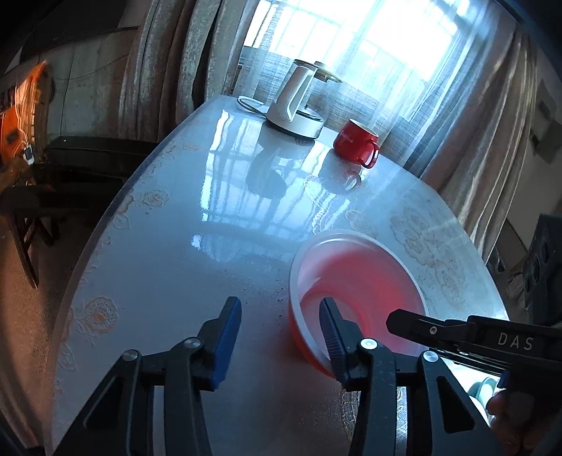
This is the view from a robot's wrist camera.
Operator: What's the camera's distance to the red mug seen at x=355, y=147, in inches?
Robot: 16.4 inches.
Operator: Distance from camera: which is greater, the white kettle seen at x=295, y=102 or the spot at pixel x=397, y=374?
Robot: The white kettle seen at x=295, y=102.
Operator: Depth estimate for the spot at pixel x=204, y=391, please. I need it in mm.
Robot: 101 millimetres.
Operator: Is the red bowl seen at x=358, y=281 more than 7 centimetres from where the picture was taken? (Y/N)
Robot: Y.
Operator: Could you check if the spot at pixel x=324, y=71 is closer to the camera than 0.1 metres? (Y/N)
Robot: N.
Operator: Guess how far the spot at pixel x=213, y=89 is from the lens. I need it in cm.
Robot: 62.2 centimetres.
